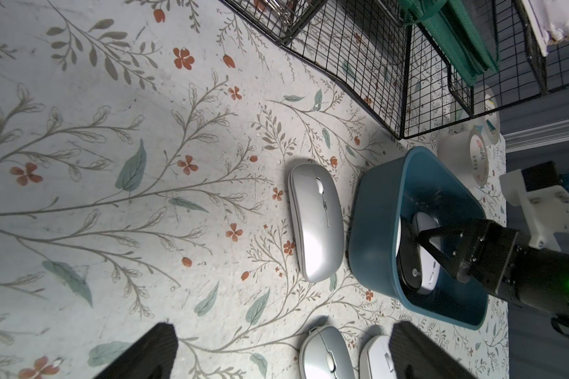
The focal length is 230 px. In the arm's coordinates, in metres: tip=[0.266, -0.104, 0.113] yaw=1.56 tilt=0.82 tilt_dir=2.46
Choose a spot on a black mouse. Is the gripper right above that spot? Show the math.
Black mouse: at (410, 260)
Spot straight below the gripper: (208, 289)
Gap right in the image ≈ 0.239 m
Gap up in the image ≈ 0.011 m
Image right, in the arm's axes = (cos(yaw), sin(yaw)) = (cos(1.56), sin(1.56)) = (0.011, 1.000)
Image up, in the arm's axes = (-sin(yaw), cos(yaw)) = (-1.000, 0.011)
Move = gap right × image right + gap up × image up = 0.239 × (0.011, 1.000) + 0.011 × (-1.000, 0.011) = (-0.008, 0.239) m
New position = tip + move = (0.266, -0.104) + (-0.008, 0.239) = (0.258, 0.135) m
Length of the move = √((-0.008)² + 0.239²) = 0.239 m
Lined up (within 0.02 m)? 0.239 ≥ 0.02, so no
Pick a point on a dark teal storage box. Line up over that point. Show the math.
Dark teal storage box: at (371, 226)
Spot straight below the gripper: (208, 289)
Gap right in the image ≈ 0.154 m
Gap up in the image ≈ 0.048 m
Image right, in the arm's axes = (cos(yaw), sin(yaw)) = (cos(1.56), sin(1.56)) = (0.011, 1.000)
Image up, in the arm's axes = (-sin(yaw), cos(yaw)) = (-1.000, 0.011)
Move = gap right × image right + gap up × image up = 0.154 × (0.011, 1.000) + 0.048 × (-1.000, 0.011) = (-0.046, 0.155) m
New position = tip + move = (0.266, -0.104) + (-0.046, 0.155) = (0.220, 0.051) m
Length of the move = √((-0.046)² + 0.155²) = 0.162 m
Already lined up (within 0.02 m)? 0.162 ≥ 0.02, so no
